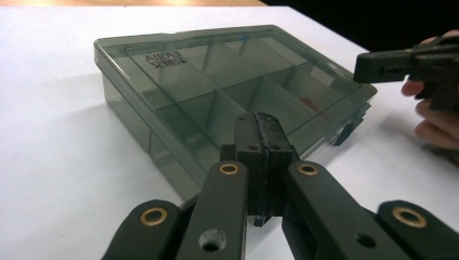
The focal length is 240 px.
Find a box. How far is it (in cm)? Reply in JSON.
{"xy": [186, 78], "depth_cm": 15.7}
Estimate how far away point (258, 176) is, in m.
0.08
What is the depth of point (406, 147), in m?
0.25
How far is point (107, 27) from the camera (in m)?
0.26
